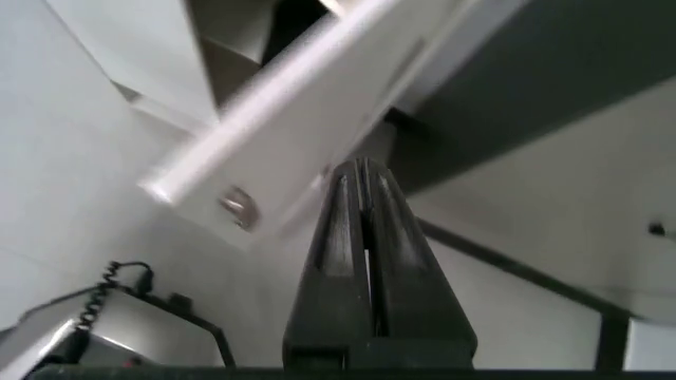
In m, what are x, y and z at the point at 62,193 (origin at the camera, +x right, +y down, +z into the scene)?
(-0.675, 0.012, 0.849)

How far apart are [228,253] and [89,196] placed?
0.37 meters

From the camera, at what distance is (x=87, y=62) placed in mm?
918

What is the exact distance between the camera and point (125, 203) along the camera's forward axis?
866 mm

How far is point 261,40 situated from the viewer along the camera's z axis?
62.6 cm

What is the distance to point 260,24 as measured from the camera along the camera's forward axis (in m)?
0.63

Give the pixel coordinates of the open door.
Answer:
[316, 95]

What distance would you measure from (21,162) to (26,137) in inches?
2.50

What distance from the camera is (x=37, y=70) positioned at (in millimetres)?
903

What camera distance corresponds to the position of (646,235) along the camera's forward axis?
46.2 cm

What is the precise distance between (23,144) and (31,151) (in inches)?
1.06

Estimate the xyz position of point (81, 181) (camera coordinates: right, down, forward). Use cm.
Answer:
(-63.5, -2.0, 86.0)

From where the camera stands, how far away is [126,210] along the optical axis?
86.4 centimetres

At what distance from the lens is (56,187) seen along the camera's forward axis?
0.85m
